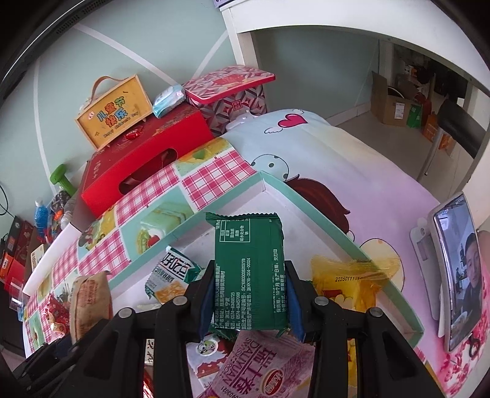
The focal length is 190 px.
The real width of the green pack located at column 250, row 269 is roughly 40mm.
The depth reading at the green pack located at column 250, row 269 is 104mm.
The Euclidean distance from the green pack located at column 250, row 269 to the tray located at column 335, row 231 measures 92mm.
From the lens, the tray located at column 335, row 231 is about 153mm away.
